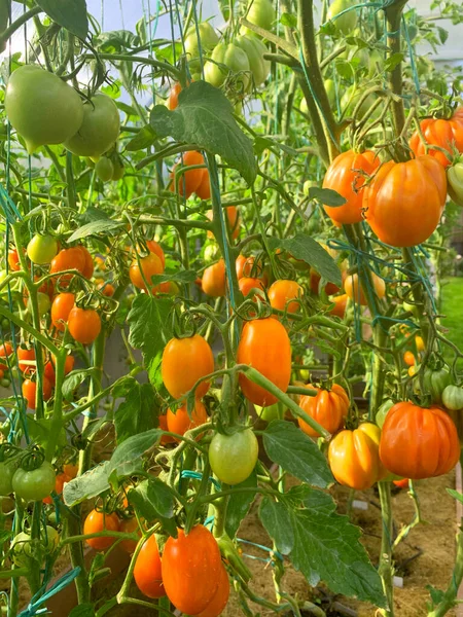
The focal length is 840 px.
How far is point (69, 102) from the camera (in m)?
0.638
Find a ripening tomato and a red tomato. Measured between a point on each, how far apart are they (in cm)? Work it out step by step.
Ripening tomato: at (405, 201), depth ≈ 83.9 cm
Red tomato: at (264, 358), depth ≈ 70.6 cm
Offset in the image plane ≈ 20.9 cm
Depth offset = 83.9 − 70.6 = 13.3 cm
Straight-line distance = √(offset in the image plane² + depth offset²) = √(20.9² + 13.3²) = 24.8 cm
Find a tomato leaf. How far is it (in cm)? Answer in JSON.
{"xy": [323, 546], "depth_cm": 71.8}
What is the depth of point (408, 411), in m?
0.976
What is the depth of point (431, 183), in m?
0.851
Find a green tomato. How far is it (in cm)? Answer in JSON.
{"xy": [42, 107], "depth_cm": 62.6}
